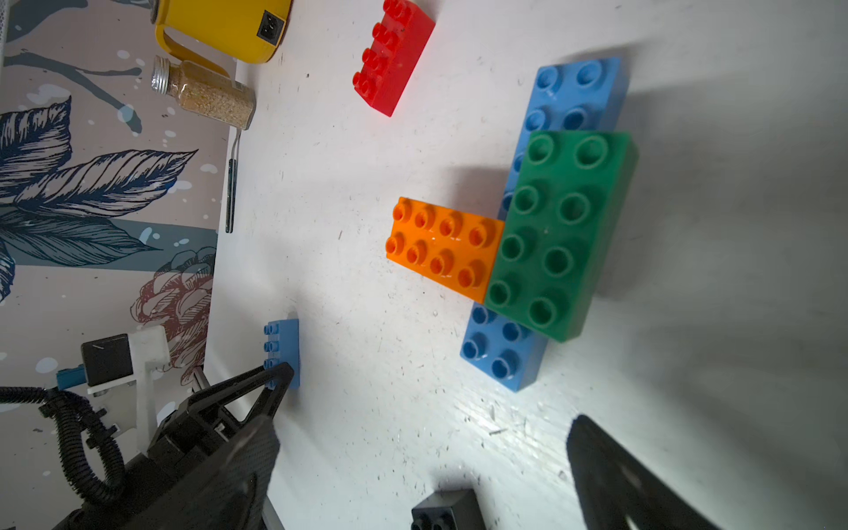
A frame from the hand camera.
Q: Starting a slow upward pan at the bottom of the picture, which would a viewer see before the other: the green brick near (578, 168) or the blue brick near (501, 346)?
A: the blue brick
Q: In a coordinate system for this image where y increases upward, would the orange brick near (443, 241) get a lower y value than the blue brick near (501, 346)?
A: no
Q: If this photo were mirrored by mistake, on which side of the green brick near (578, 168) would the orange brick near (443, 241) appear, left or right?
A: right
